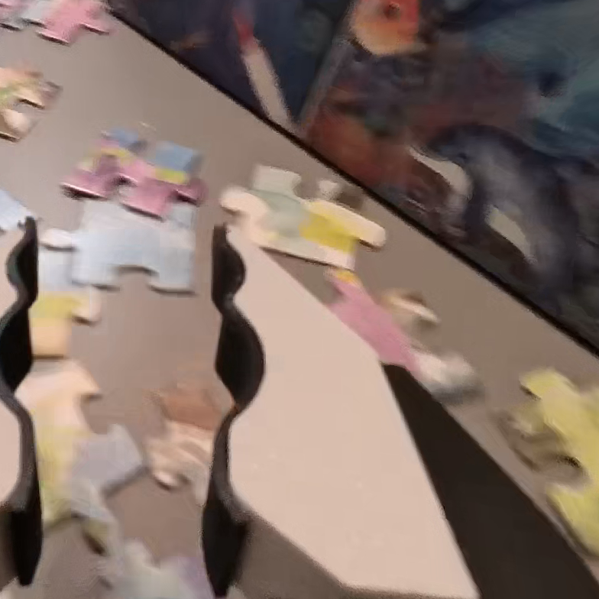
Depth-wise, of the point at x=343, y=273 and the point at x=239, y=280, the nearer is the point at x=239, y=280.
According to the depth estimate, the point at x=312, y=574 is 6.9 cm from the camera.
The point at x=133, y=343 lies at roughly 21.4 cm from the camera.
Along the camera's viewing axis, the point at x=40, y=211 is 23.9 cm out.
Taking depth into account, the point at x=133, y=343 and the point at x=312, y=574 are 15.8 cm apart.
